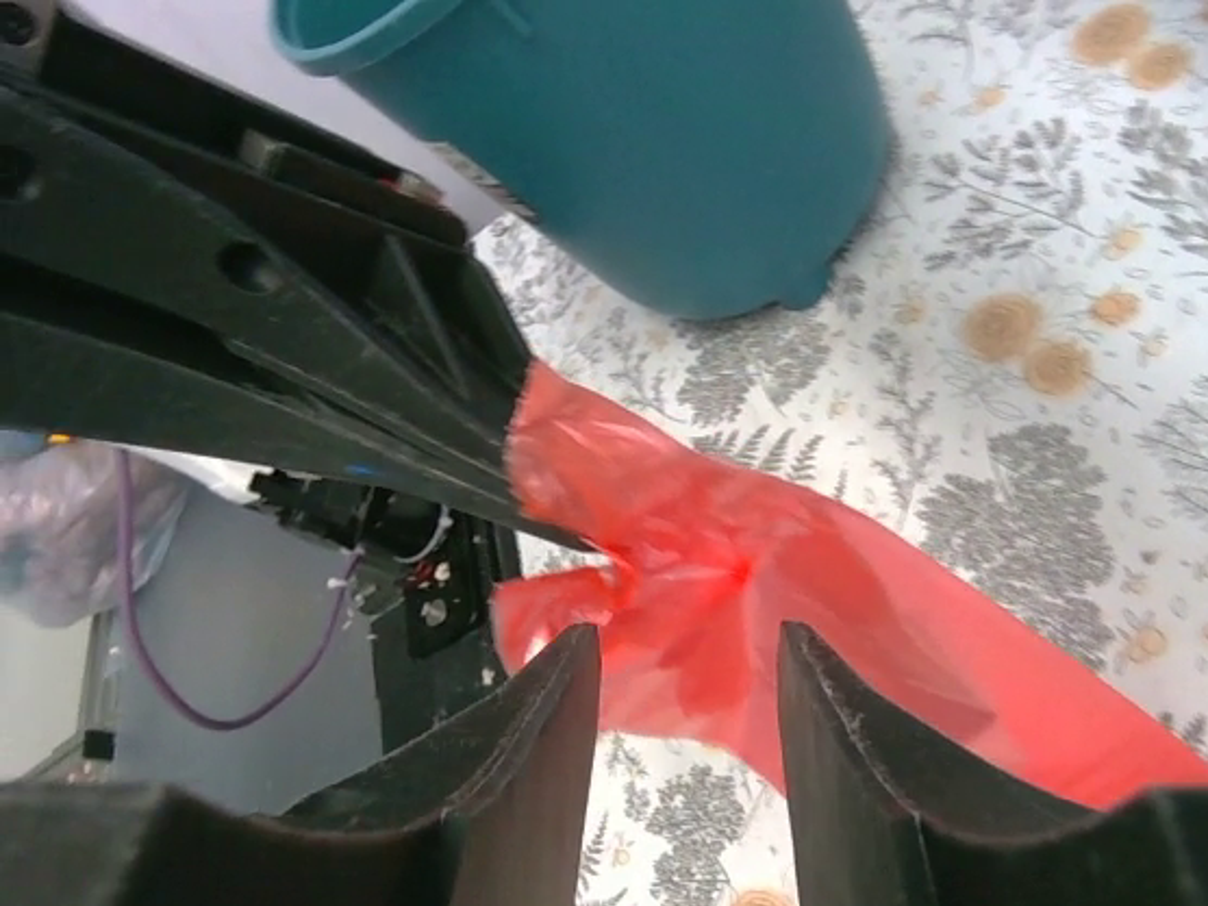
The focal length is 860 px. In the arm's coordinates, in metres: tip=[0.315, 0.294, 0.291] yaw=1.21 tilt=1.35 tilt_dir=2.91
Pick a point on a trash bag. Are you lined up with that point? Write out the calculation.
Trash bag: at (726, 552)
Going straight down, the gripper lands at: (1034, 813)
Gap right in the picture ≈ -0.003 m
Gap up in the picture ≈ 0.026 m
Picture right, in the arm's axes = (cos(yaw), sin(yaw)) = (cos(1.21), sin(1.21)) = (0.353, 0.936)
Picture up, in the arm's axes = (-sin(yaw), cos(yaw)) = (-0.936, 0.353)
Move = gap right × picture right + gap up × picture up = -0.003 × (0.353, 0.936) + 0.026 × (-0.936, 0.353) = (-0.025, 0.006) m
New position = tip + move = (0.315, 0.294) + (-0.025, 0.006) = (0.290, 0.300) m
Distance to move = √((-0.025)² + 0.006²) = 0.026 m
Lined up (within 0.02 m)? 0.026 ≥ 0.02, so no
